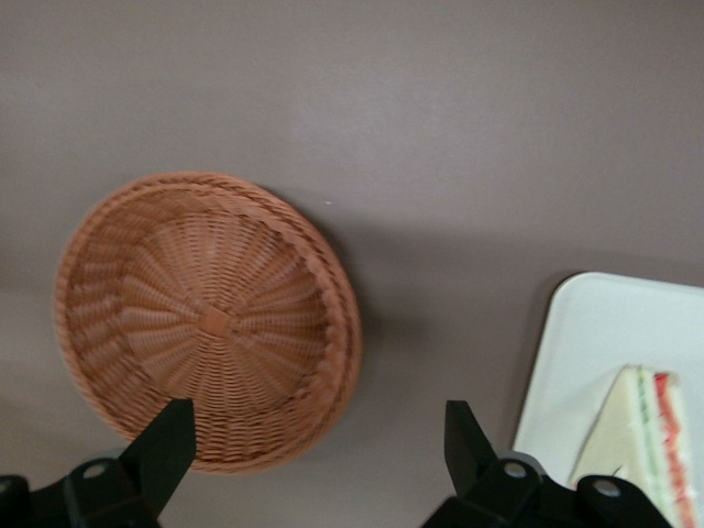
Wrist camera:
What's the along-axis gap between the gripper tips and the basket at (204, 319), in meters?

0.265 meters

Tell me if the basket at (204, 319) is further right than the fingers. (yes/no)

no

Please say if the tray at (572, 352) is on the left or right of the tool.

right

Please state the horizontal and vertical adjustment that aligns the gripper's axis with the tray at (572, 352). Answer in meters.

right: 0.224 meters and down: 0.068 meters

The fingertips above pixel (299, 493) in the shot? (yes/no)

yes

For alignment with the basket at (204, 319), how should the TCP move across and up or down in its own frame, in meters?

left: 0.139 meters and down: 0.042 meters

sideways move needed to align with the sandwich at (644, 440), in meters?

right: 0.276 meters

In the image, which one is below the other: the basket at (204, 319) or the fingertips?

the fingertips

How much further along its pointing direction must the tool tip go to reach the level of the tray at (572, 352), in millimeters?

238 millimeters

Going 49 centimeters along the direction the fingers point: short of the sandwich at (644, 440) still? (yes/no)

no

